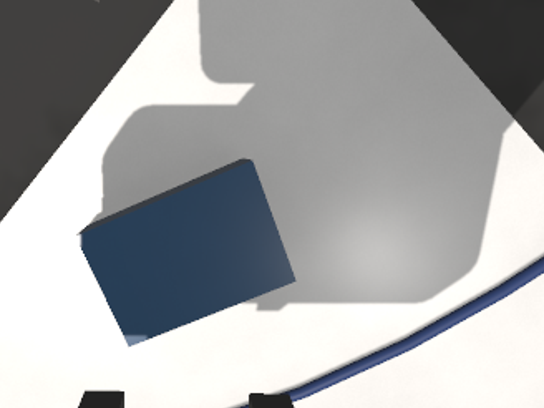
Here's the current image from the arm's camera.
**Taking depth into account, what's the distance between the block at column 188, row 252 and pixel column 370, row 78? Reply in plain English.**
Estimated: 0.079m.

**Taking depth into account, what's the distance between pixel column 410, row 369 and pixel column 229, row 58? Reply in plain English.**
Estimated: 0.127m.

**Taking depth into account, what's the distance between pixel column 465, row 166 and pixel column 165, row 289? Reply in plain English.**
Estimated: 0.107m.

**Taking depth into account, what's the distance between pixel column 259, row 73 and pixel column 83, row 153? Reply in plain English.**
Estimated: 0.061m.

